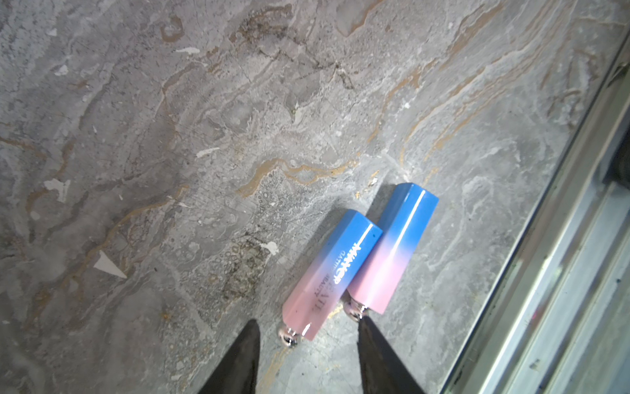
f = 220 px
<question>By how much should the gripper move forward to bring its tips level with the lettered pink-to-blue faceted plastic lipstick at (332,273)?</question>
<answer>about 2.7 cm</answer>
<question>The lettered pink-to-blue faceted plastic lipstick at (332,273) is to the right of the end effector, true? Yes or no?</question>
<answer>yes</answer>
